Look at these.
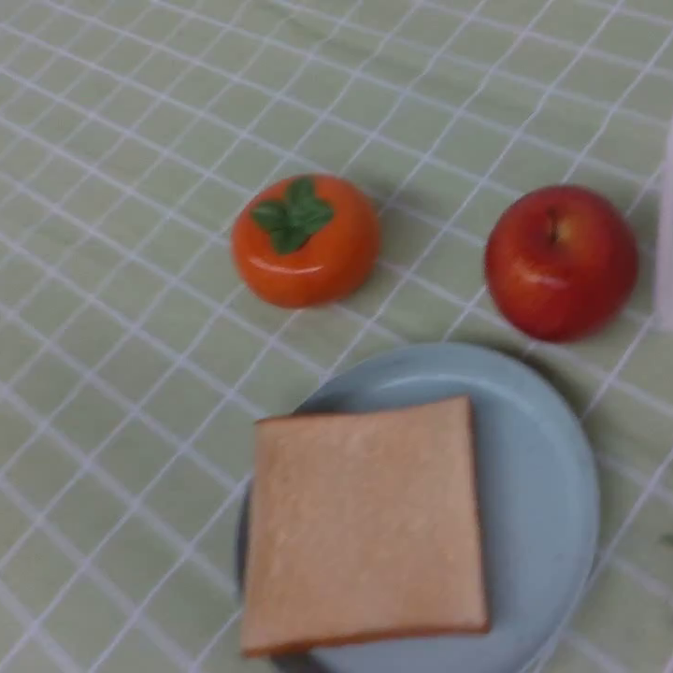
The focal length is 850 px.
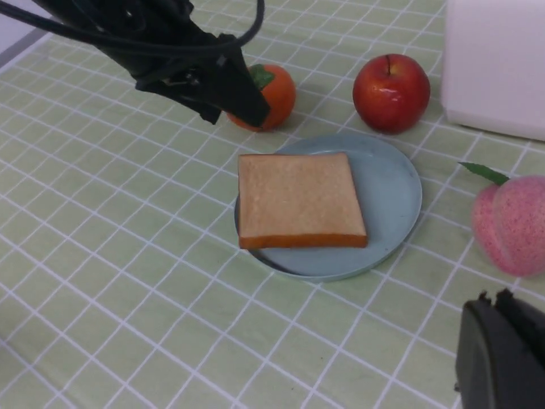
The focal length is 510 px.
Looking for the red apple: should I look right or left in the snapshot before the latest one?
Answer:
right
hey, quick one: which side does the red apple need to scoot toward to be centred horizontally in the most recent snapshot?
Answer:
left
